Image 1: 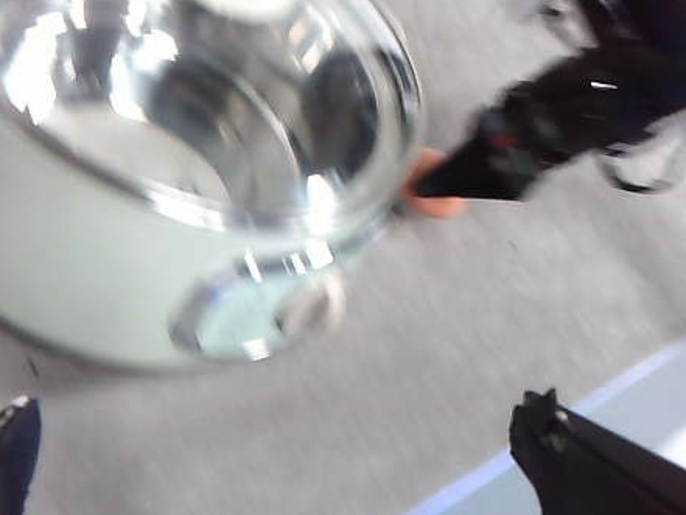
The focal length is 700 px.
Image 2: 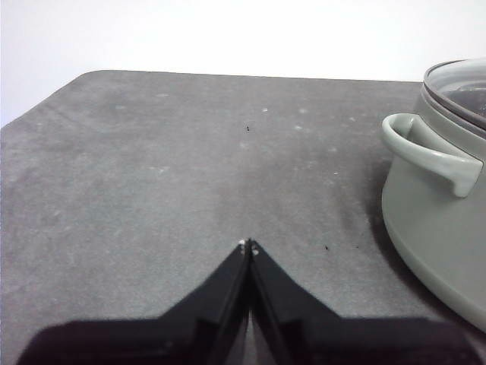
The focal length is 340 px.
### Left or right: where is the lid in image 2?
right

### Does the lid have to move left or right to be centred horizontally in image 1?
right

